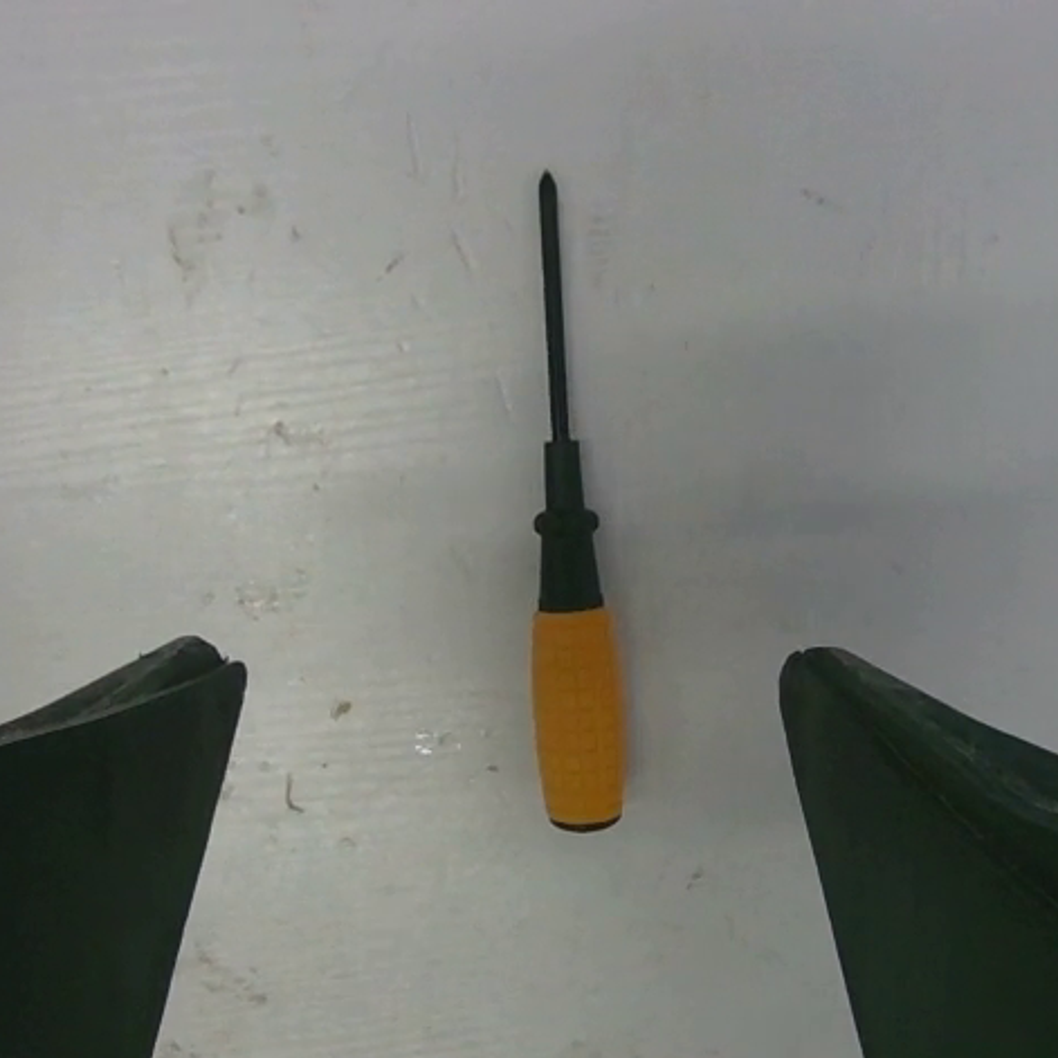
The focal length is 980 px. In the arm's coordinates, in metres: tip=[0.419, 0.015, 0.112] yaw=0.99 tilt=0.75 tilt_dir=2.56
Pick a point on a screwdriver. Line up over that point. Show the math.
Screwdriver: at (576, 652)
Where the gripper would land: (508, 558)
Error right in the picture ≈ 0.016 m
Error up in the picture ≈ -0.021 m
Picture right, in the arm's axes = (cos(yaw), sin(yaw)) = (cos(0.99), sin(0.99)) = (0.549, 0.836)
Picture up, in the arm's axes = (-sin(yaw), cos(yaw)) = (-0.836, 0.549)
Move = error right · picture right + error up · picture up = 0.016 · (0.549, 0.836) + (-0.021) · (-0.836, 0.549) = (0.026, 0.002) m
New position = tip + move = (0.419, 0.015) + (0.026, 0.002) = (0.445, 0.017) m
Length of the move = √(0.026² + 0.002²) = 0.026 m
Lined up to begin with (within 0.02 m)? 0.026 ≥ 0.02, so no
